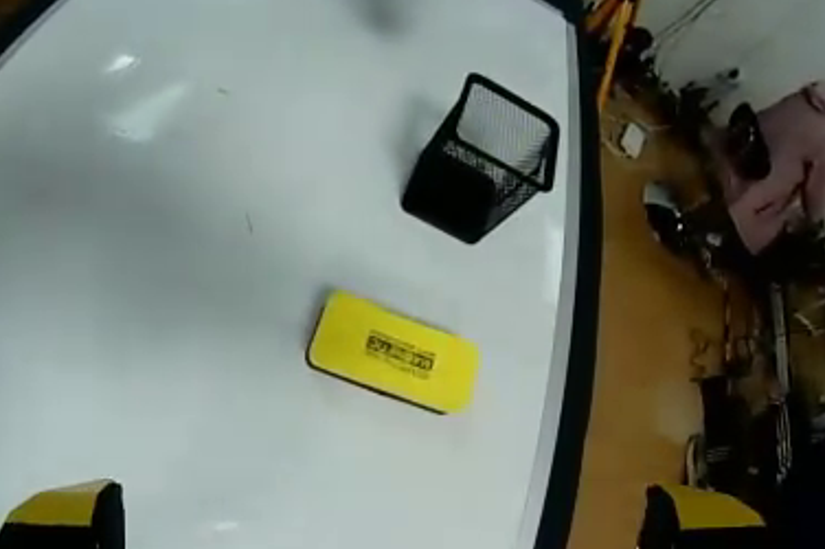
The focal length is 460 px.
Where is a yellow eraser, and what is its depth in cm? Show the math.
Position in the image: (365, 345)
Opposite edges: (317, 325), (473, 383)
Size in the image = √((473 − 317)² + (383 − 325)²) = 166 px
Physical size ≈ 11.0 cm
Depth = focal length × physical size / size in the image = 460 × 11.0 / 166 = 30.5 cm
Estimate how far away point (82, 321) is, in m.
0.256
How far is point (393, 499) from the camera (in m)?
0.284
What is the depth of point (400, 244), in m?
0.349
